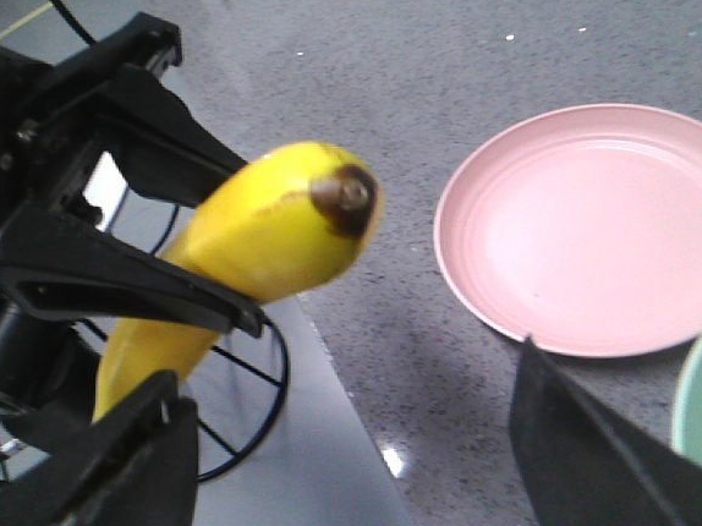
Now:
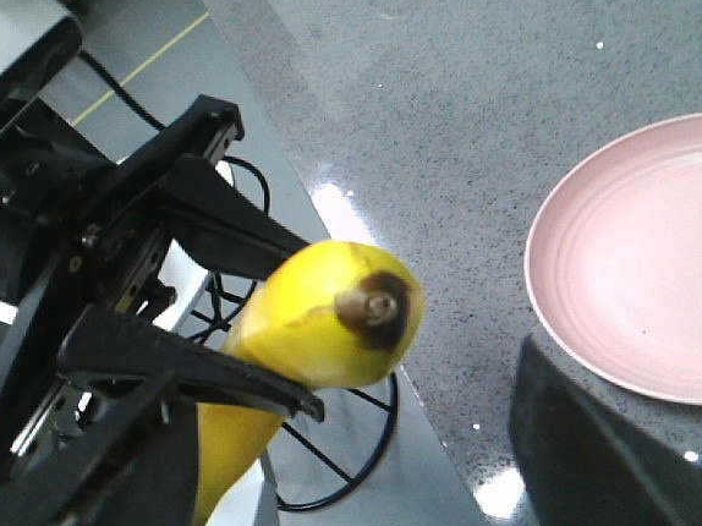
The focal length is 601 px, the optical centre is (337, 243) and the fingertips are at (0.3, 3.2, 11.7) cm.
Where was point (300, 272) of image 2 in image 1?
[270, 168]
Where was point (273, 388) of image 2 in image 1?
[216, 297]
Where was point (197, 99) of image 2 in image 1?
[136, 16]
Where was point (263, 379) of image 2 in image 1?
[207, 289]
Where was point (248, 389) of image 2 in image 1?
[190, 298]
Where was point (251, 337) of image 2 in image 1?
[201, 240]
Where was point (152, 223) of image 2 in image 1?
[85, 134]
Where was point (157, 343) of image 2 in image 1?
[96, 246]
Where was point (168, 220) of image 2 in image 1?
[103, 133]
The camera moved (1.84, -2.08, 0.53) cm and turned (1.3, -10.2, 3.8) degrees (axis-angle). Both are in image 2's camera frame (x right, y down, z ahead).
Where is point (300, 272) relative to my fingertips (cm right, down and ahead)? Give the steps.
Match in image 1: (270, 168)
Lens distortion: small
Corrected for the turn = (270, 168) rotated by (-1.3, 10.2, -3.8) degrees = (373, 183)
Parallax in y = 183 - 272 = -89 px
Pixels from centre = 183 - 243 = -60 px
Depth = (focal length * move down - pixels from centre * move ahead) / parallax = (601 * (-2.08) - (-60) * 0.53) / (-89) = (-1250.08 - (-31.8)) / (-89) = -1218.28 / (-89) = 13.7 cm
Right of the camera = (x - centre x) * depth / focal length = (300 - 337) * 13.7 / 601 = -0.8 cm
Down from the camera = (y - centre y) * depth / focal length = (272 - 243) * 13.7 / 601 = 0.7 cm
Offset = (right, down, depth) - fingertips = (-0.8, 0.7, 13.7) - (0.3, 3.2, 11.7) = (-1.1, -2.5, 2.0) cm
Between the fingers? no
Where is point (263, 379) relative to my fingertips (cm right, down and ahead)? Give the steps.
Match in image 1: (207, 289)
Lens distortion: small
Corrected for the turn = (207, 289) rotated by (-1.3, 10.2, -3.8) degrees = (319, 306)
Parallax in y = 306 - 379 = -73 px
Pixels from centre = 306 - 243 = 63 px
Depth = (focal length * move down - pixels from centre * move ahead) / parallax = (601 * (-2.08) - 63 * 0.53) / (-73) = (-1250.08 - 33.39) / (-73) = -1283.47 / (-73) = 17.6 cm
Right of the camera = (x - centre x) * depth / focal length = (263 - 337) * 17.6 / 601 = -2.2 cm
Down from the camera = (y - centre y) * depth / focal length = (379 - 243) * 17.6 / 601 = 4.0 cm
Offset = (right, down, depth) - fingertips = (-2.2, 4.0, 17.6) - (0.3, 3.2, 11.7) = (-2.5, 0.8, 5.9) cm
Between the fingers? no
